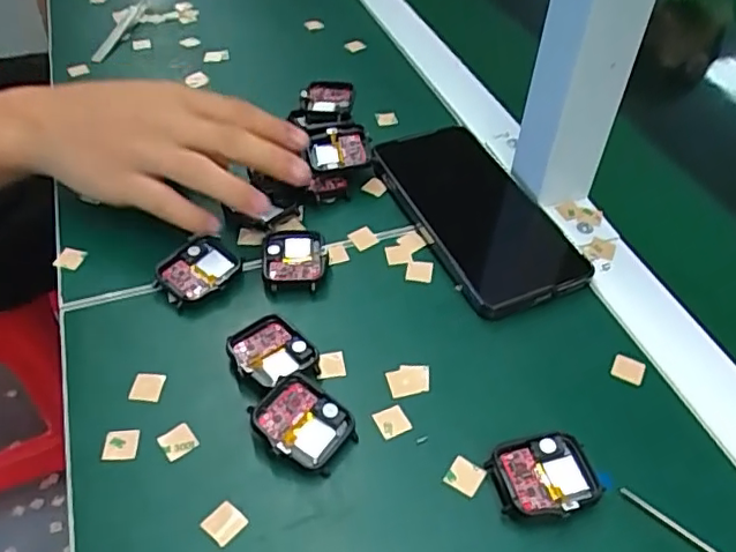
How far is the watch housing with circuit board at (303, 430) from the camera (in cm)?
31.3
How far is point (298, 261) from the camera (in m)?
0.390
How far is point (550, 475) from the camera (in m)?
0.294
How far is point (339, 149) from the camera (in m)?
0.445
